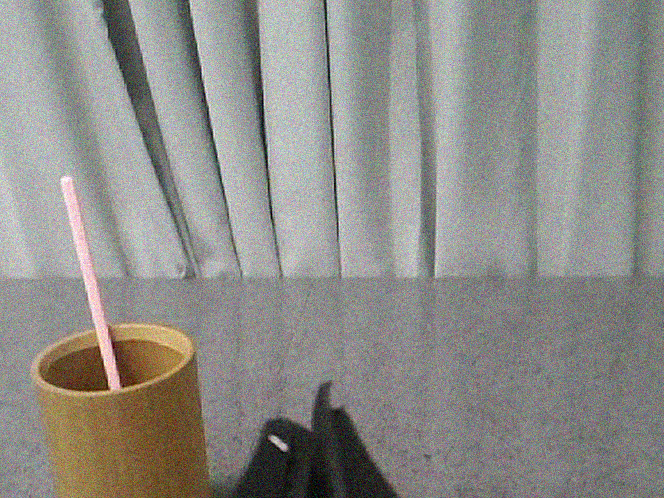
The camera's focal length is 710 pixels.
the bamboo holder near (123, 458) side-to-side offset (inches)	left by 3
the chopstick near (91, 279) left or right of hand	left
